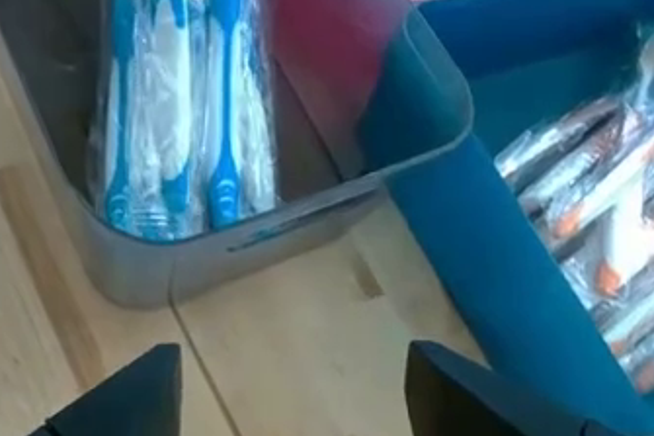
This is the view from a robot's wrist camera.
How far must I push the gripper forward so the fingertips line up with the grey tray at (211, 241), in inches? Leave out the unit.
3.1
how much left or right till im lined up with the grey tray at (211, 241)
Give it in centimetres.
left 2.2
